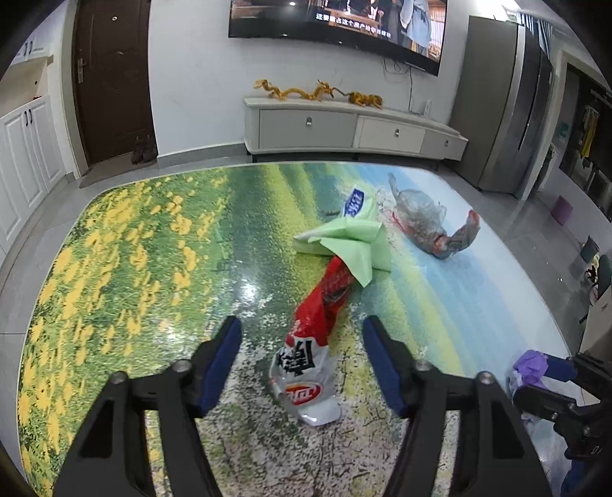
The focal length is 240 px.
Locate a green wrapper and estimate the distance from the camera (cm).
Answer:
[352, 237], 17.2 cm

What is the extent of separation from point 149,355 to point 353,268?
146 mm

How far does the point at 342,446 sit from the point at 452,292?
157 millimetres

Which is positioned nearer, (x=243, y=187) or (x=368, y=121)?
(x=243, y=187)

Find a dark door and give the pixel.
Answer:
(111, 77)

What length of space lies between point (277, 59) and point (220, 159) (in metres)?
0.76

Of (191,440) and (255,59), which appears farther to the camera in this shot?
(255,59)

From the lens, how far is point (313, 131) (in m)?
1.20

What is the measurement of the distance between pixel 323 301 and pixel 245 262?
0.08 m

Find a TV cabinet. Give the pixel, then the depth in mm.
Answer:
[352, 126], 1236 mm

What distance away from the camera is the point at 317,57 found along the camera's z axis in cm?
106.9

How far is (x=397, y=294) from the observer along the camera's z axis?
173mm

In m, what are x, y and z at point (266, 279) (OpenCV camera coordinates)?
(-0.027, 0.016, 0.174)

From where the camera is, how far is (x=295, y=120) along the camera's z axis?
1.12m

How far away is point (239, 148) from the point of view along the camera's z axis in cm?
140.7

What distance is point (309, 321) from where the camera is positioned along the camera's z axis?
0.391ft

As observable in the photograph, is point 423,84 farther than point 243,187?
Yes

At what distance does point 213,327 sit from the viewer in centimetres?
14.2

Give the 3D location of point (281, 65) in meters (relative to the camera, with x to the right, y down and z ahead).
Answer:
(-0.130, -1.162, 1.066)

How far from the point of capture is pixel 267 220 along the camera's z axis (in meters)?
0.22
